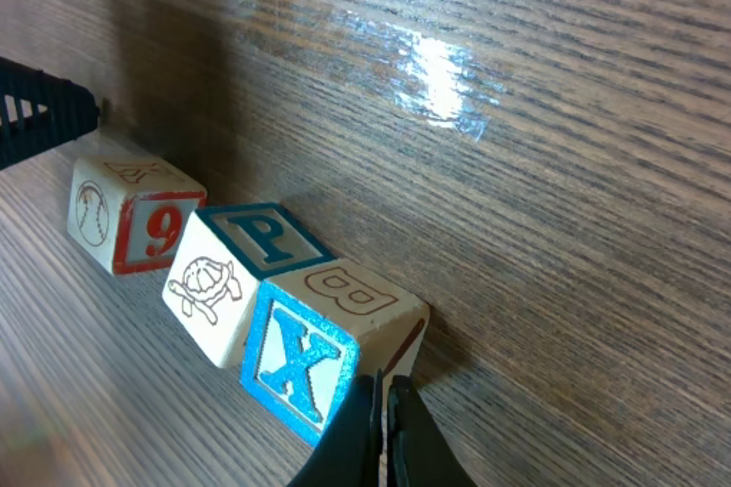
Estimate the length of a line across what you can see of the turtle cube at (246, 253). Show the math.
Real size ≈ 4.0 cm
Endpoints: (183, 324), (285, 211)
Size in pixels = √((285 − 183)² + (324 − 211)²) = 152 px
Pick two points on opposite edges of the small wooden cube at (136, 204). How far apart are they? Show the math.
Real size ≈ 3.7 cm
Endpoints: (136, 158), (136, 271)
Size in pixels = 271 − 158 = 113 px
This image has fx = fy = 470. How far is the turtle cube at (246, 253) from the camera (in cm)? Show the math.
Distance from the camera = focal length × real size / size in pixels = 470 × 4.0 / 152 = 12.4 cm
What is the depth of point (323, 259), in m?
0.12
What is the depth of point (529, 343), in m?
0.10
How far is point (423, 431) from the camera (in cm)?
6.8
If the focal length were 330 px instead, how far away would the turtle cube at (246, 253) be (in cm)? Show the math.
Distance from the camera = focal length × real size / size in pixels = 330 × 4.0 / 152 = 8.7 cm
